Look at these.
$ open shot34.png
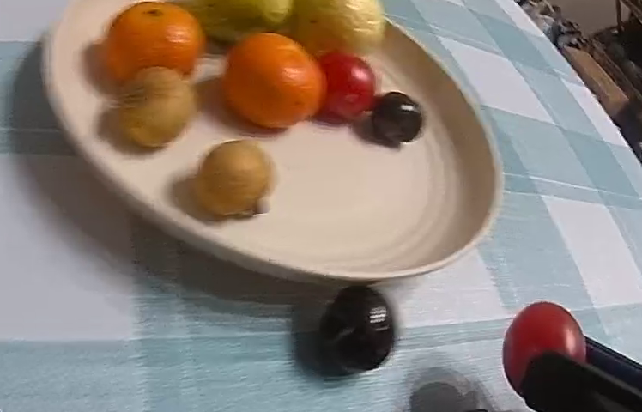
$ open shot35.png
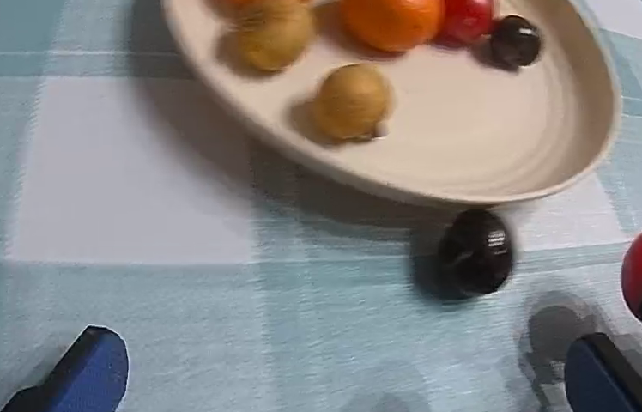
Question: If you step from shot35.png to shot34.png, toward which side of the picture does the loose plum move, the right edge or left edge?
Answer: left edge

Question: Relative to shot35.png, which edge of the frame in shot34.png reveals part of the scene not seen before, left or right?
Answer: right

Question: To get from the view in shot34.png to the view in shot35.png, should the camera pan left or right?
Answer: left

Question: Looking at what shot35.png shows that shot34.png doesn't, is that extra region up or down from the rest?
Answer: down

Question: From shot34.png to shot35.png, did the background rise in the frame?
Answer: yes

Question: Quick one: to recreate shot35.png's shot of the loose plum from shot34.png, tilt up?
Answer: no

